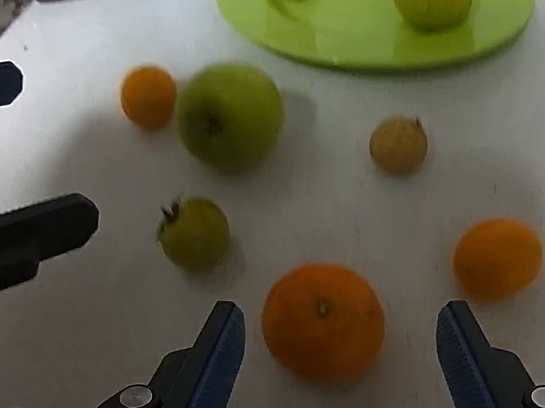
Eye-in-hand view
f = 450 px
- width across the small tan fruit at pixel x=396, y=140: 2.6cm
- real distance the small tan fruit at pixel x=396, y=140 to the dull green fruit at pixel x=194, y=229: 9.3cm
